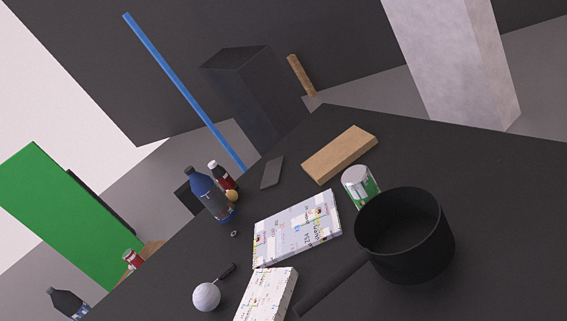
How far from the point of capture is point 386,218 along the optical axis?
83.3cm

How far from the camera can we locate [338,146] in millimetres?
1160

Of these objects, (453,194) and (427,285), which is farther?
(453,194)

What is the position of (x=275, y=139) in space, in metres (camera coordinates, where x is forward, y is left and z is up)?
(2.517, 0.054, 0.136)

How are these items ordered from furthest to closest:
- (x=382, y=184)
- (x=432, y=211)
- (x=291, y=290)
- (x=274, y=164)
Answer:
(x=274, y=164) > (x=382, y=184) > (x=291, y=290) > (x=432, y=211)

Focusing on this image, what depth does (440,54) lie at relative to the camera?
210.6 cm

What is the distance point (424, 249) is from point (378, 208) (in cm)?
16.6

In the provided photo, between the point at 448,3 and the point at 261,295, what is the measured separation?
1.655m

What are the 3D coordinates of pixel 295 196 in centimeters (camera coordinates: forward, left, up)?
(112.5, -3.4, -10.5)

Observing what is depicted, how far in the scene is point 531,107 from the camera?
7.141 ft

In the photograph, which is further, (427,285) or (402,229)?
(402,229)

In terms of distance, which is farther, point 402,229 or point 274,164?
point 274,164

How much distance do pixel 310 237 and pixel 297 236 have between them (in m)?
0.041

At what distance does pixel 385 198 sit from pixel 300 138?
0.607 metres

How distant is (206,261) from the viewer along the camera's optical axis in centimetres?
111.5

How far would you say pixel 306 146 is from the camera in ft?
4.312

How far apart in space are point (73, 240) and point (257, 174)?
1.701m

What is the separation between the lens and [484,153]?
868mm

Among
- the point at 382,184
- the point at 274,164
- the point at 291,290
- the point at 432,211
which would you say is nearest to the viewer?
the point at 432,211

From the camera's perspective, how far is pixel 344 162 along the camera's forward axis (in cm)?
109.7

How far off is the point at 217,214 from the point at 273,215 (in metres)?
0.206

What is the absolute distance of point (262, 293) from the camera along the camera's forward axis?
2.820ft

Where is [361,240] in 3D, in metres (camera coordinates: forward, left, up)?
(0.779, -0.156, -0.160)
